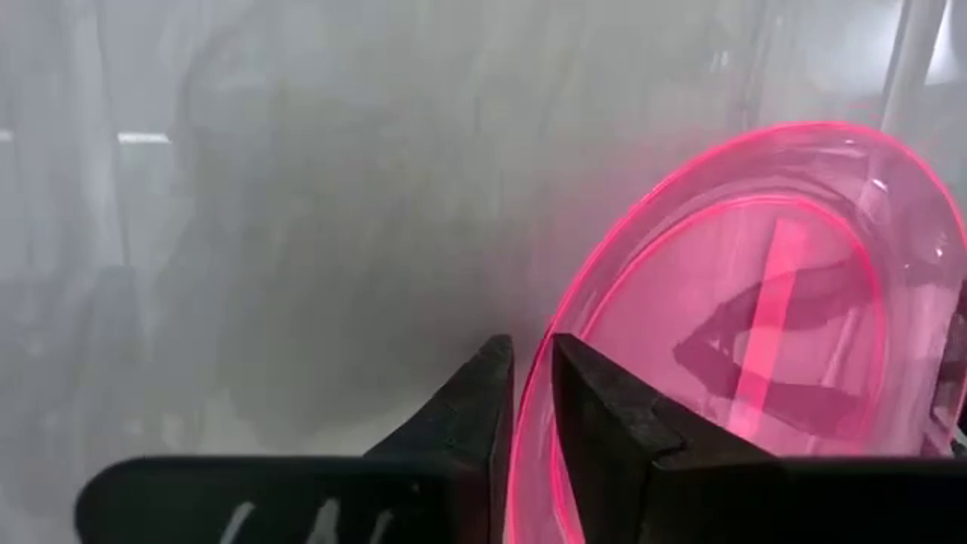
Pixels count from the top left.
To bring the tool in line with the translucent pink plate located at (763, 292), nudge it right.
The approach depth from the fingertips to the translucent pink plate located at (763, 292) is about 3.8 cm.
